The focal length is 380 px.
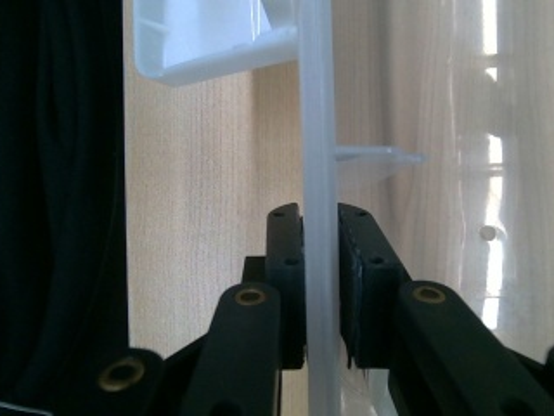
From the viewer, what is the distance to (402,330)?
0.07 meters

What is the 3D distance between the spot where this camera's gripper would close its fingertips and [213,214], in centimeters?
6.8

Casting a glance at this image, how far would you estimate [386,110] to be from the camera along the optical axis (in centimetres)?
16.1

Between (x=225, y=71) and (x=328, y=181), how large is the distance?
0.05 metres

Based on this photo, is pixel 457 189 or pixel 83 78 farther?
pixel 83 78

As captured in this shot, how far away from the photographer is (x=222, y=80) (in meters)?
0.17

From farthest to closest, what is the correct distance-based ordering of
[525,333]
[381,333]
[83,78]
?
[83,78], [525,333], [381,333]

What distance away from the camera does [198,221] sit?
0.17m

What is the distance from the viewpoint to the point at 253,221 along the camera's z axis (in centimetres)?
16.6

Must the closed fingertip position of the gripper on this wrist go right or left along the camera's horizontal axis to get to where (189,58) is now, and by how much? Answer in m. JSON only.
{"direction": "left", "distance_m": 0.033}

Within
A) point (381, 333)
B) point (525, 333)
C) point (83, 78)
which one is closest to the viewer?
point (381, 333)

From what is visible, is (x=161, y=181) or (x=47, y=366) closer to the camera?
(x=161, y=181)

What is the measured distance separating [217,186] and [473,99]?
116 mm

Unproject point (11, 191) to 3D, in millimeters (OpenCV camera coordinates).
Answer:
(-116, -7, 165)

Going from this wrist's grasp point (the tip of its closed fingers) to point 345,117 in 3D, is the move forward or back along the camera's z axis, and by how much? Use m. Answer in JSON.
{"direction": "forward", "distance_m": 0.050}

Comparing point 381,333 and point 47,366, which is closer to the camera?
point 381,333

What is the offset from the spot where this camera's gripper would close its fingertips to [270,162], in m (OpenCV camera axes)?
(-0.014, -0.027, 0.053)

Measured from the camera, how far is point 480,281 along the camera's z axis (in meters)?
0.16

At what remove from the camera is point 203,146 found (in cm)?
16.8

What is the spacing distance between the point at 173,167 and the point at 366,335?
0.402 ft

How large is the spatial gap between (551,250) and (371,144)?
0.287ft

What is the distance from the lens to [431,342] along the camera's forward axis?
56mm

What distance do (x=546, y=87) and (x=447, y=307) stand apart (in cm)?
14.1

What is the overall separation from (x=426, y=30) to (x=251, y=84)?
0.08 m

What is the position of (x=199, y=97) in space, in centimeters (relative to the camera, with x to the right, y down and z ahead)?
(-3.4, -4.9, 16.8)

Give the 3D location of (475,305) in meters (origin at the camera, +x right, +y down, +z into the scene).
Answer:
(0.084, 0.042, 0.157)

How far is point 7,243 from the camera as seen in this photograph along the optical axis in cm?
16.6
